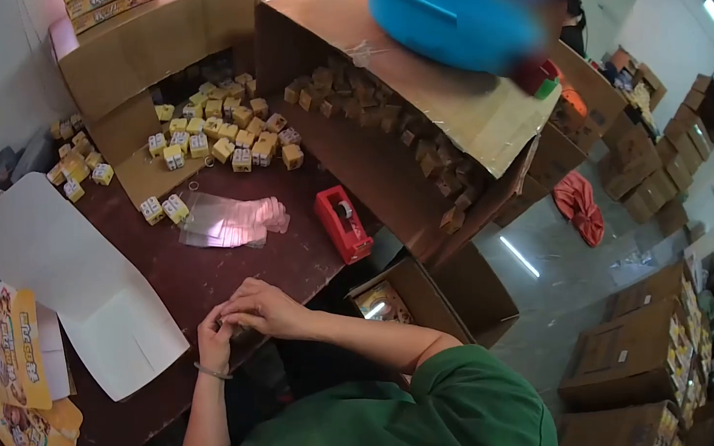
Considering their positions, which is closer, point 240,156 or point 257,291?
point 257,291

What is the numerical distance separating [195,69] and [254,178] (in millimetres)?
451

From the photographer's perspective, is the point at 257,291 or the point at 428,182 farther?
the point at 428,182

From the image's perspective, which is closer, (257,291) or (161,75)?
(257,291)

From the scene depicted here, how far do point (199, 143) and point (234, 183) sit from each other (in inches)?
5.21

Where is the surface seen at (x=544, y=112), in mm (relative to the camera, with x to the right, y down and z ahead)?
(391, -215, 497)

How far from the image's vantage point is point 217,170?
65.1 cm

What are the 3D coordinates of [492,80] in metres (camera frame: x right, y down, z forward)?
(0.268, -0.267, 0.489)

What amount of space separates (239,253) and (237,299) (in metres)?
0.18

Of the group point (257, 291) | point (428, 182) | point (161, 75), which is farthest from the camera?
point (428, 182)

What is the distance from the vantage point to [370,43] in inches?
18.33

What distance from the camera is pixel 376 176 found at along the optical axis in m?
0.72

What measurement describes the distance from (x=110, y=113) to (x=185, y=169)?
23.7cm

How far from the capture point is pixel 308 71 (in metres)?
0.78

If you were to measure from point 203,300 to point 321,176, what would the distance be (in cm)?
38.5

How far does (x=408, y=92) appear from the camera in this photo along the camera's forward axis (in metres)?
0.43

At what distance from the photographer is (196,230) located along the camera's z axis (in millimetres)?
569

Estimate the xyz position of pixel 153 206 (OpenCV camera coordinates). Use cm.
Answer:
(-43.0, -3.1, 53.3)

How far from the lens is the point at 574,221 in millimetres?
1595

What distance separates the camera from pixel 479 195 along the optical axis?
0.70 meters

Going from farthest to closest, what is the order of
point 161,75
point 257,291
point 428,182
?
point 428,182
point 161,75
point 257,291

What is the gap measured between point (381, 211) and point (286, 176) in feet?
0.77

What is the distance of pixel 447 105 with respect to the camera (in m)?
0.43
